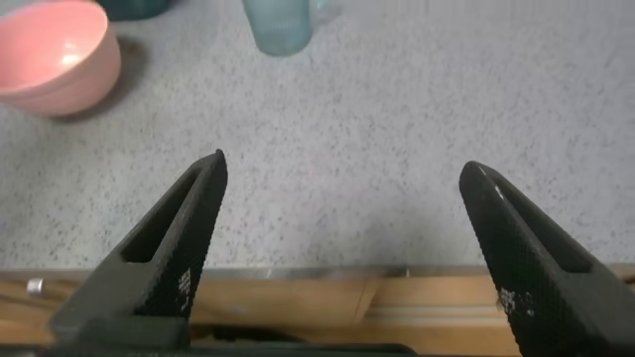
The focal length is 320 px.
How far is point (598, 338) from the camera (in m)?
0.061
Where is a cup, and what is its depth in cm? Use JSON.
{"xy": [280, 24], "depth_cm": 36.5}
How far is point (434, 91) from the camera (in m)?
0.355
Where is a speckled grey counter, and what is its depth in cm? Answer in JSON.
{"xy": [398, 149], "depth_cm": 32.0}
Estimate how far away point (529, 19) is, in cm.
40.5
